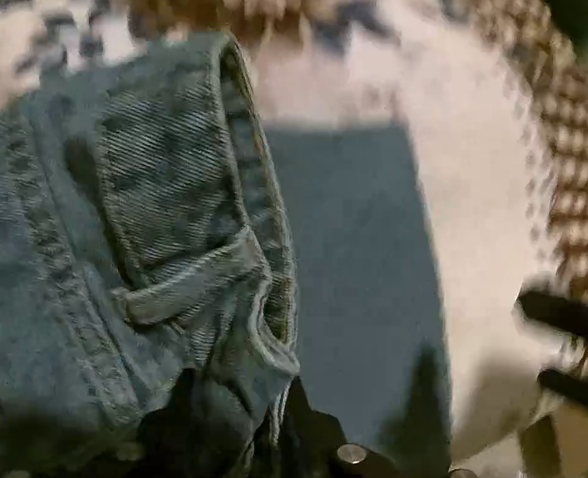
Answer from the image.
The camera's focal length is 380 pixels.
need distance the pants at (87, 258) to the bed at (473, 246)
roughly 20.3 centimetres
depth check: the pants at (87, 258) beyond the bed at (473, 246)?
No.
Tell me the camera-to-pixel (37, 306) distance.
Pixel (37, 306) sits about 12.8 centimetres away.
